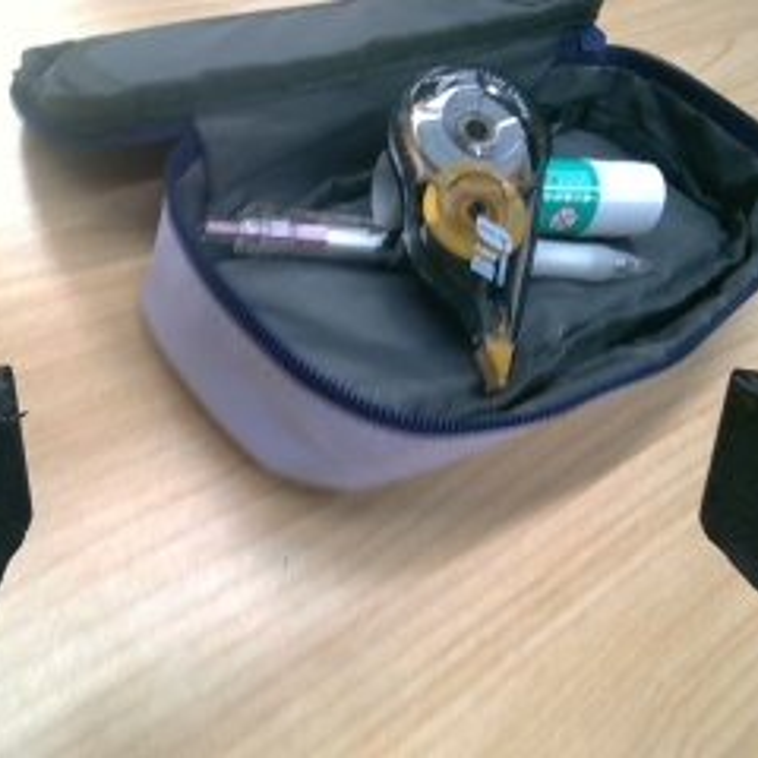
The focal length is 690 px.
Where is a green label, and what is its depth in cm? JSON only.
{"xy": [570, 194], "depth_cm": 22.4}
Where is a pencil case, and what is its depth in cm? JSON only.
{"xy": [295, 58], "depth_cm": 20.8}
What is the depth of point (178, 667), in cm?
15.1
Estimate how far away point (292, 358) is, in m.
0.144
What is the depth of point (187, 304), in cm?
16.5
